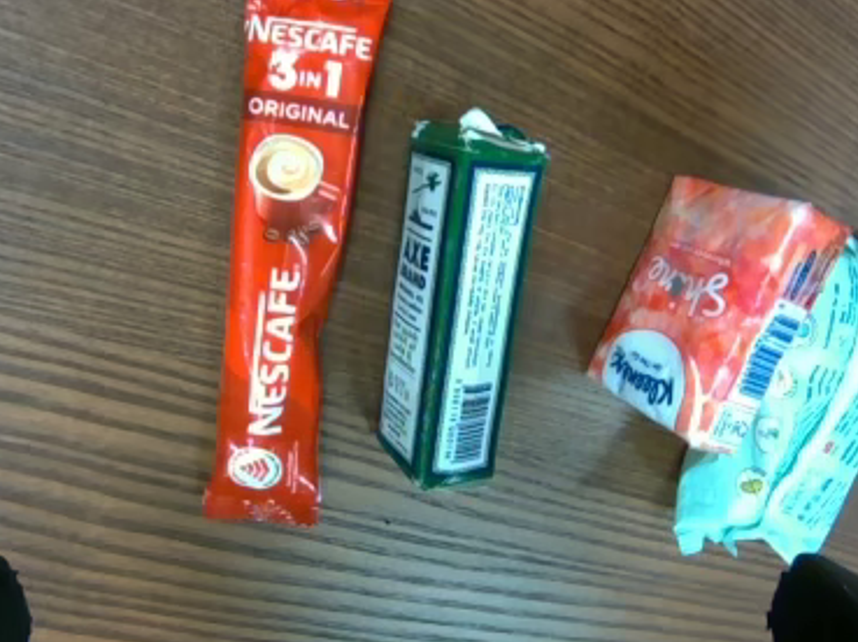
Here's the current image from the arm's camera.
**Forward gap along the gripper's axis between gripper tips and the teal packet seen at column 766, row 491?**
~14.0 centimeters

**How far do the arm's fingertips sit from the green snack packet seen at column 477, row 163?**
~11.4 centimeters

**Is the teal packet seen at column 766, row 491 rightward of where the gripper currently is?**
yes

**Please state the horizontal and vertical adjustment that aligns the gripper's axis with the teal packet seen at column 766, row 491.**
right: 12.7 centimeters and down: 9.4 centimeters

